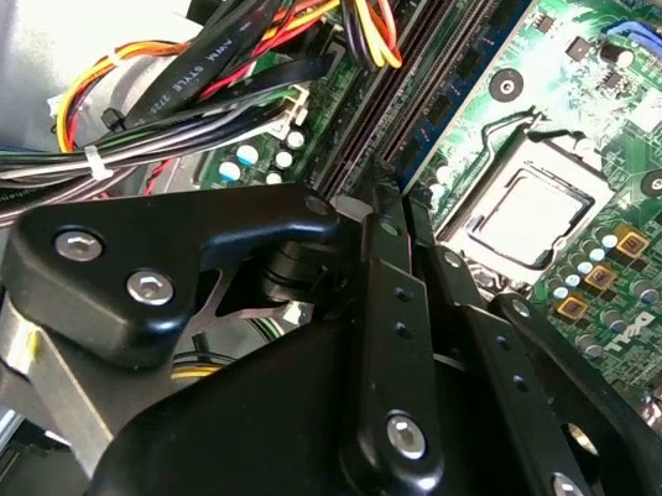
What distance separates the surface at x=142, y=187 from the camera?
Around 7.8 inches
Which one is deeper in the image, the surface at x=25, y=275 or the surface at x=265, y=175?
The surface at x=265, y=175
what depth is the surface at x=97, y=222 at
Around 3.1 inches
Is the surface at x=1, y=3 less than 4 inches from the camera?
Nope
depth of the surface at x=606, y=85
Around 6.5 inches
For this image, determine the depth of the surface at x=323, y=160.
Around 6.7 inches
